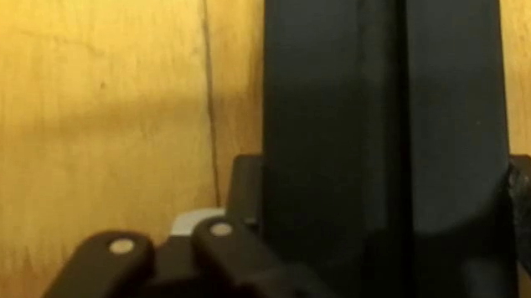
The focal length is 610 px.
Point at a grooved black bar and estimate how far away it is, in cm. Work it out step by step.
Location: (458, 135)
Endpoints: (408, 58), (502, 55)
Span in the image = sqrt((502 - 408)**2 + (58 - 55)**2) = 94 px
Physical span ~ 2.5 cm
Depth = focal length * physical span / span in the image = 610 * 2.5 / 94 = 16.2 cm
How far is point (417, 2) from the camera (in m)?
0.165
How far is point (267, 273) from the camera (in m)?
0.098
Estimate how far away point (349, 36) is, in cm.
16.4
